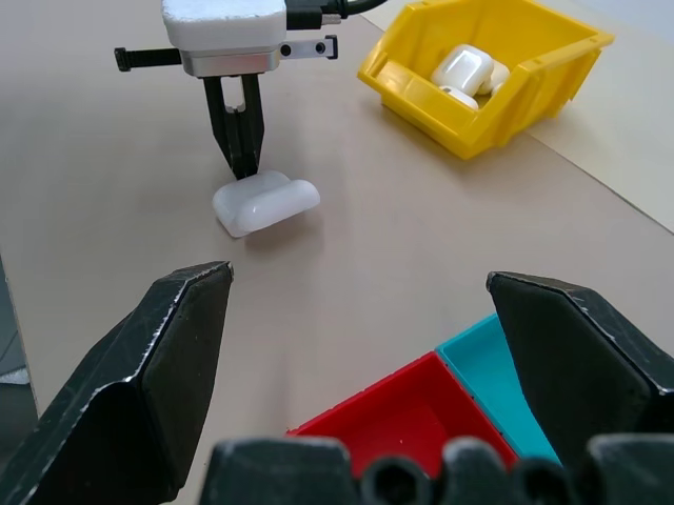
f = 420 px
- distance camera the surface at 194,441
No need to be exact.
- 7 centimeters
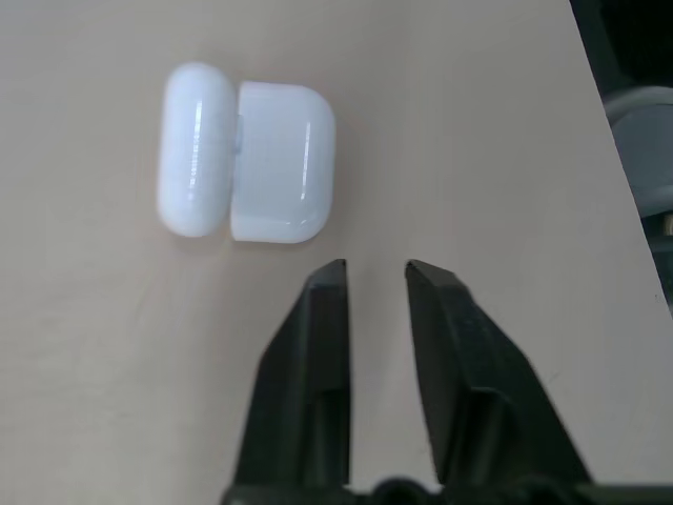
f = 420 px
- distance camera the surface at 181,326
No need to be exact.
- 14 centimeters
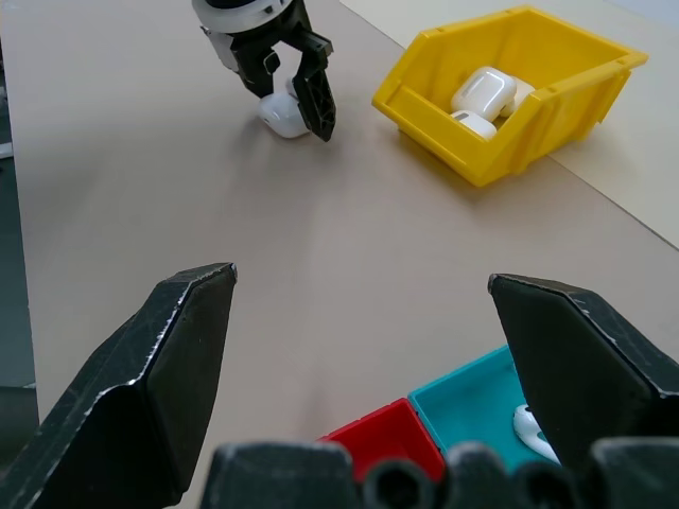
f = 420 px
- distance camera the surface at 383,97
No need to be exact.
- 34 centimeters
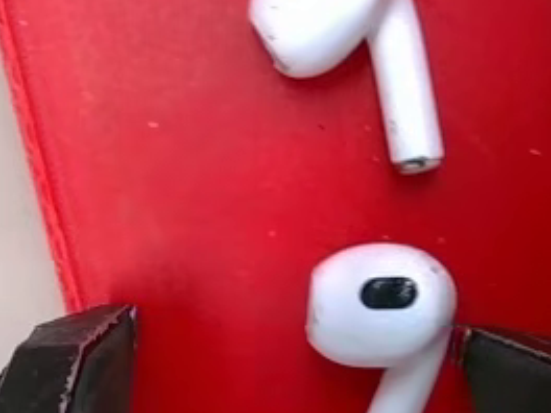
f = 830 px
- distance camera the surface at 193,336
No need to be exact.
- 11 centimeters
